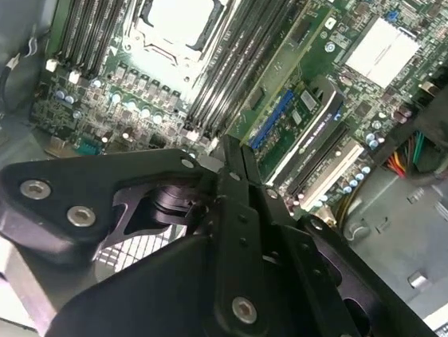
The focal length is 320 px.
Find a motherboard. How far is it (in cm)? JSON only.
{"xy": [310, 70], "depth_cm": 27.4}
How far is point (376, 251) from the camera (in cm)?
27.8
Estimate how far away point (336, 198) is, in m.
0.341
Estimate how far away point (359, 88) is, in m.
0.280
